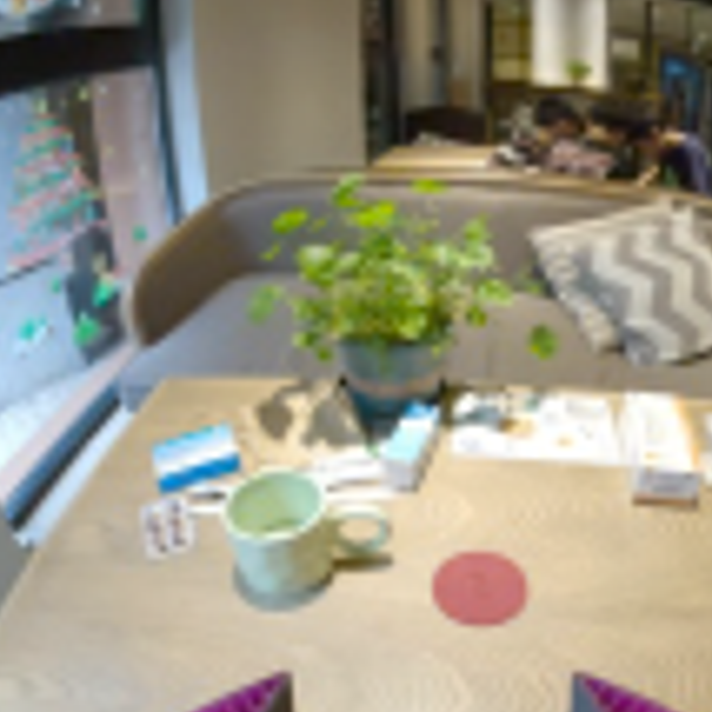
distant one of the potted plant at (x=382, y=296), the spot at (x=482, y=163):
the spot at (x=482, y=163)
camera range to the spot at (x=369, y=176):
1.71 m
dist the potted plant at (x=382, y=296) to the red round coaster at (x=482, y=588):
0.34 m
